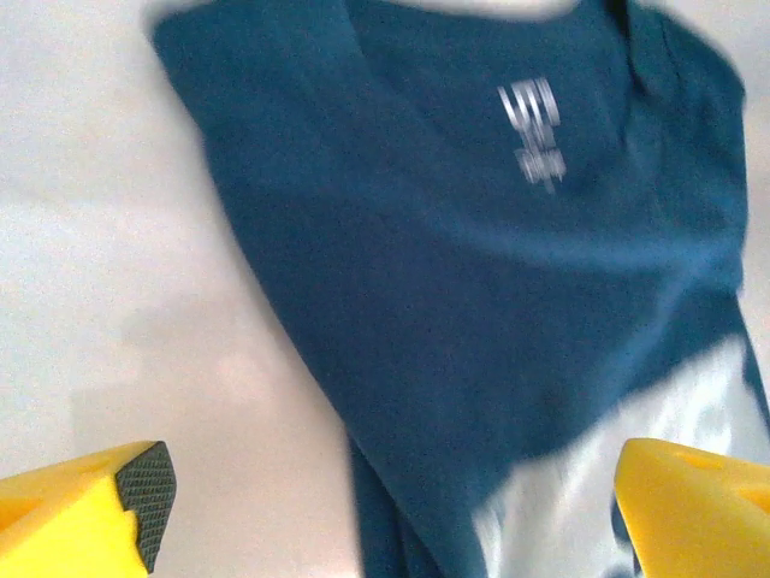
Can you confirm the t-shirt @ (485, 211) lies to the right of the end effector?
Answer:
yep
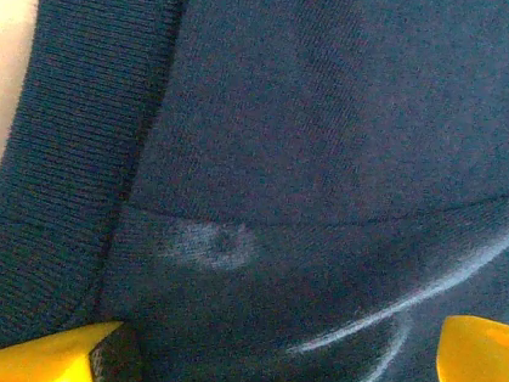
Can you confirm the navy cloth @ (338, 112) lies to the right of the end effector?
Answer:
yep
